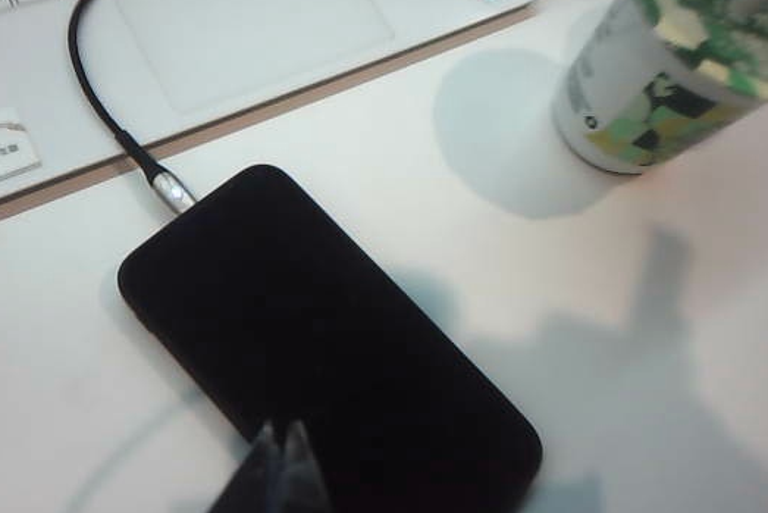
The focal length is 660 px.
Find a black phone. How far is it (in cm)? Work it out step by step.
Position in the image: (285, 322)
Edge pixels: (279, 427), (410, 300)
Apparent size = sqrt((410 - 279)^2 + (427 - 300)^2) = 182 px
Physical size: about 6.9 cm
Distance = focal length * physical size / apparent size = 660 * 6.9 / 182 = 25.0 cm
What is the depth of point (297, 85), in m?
0.303
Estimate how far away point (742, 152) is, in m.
0.347
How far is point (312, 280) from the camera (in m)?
0.260
